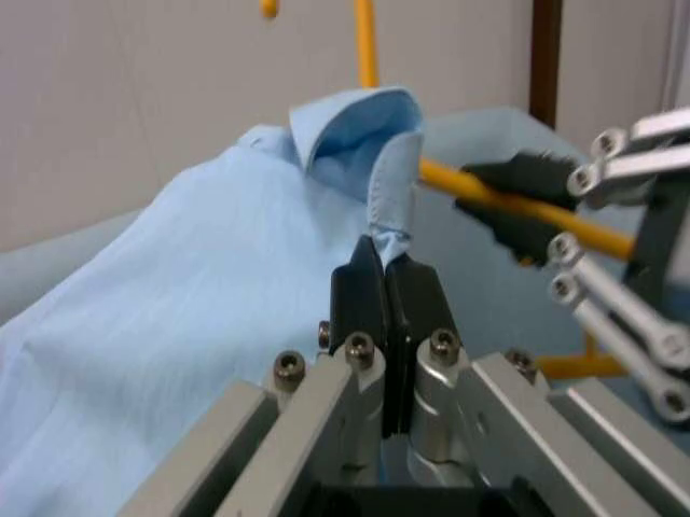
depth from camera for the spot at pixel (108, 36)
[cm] 50 centimetres
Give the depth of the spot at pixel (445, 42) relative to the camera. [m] 0.65 metres
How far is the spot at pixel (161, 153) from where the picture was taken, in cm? 56 centimetres
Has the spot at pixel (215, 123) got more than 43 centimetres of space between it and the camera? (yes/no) yes
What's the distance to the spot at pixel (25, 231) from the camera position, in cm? 53 centimetres
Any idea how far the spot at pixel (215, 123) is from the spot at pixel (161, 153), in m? 0.09 metres
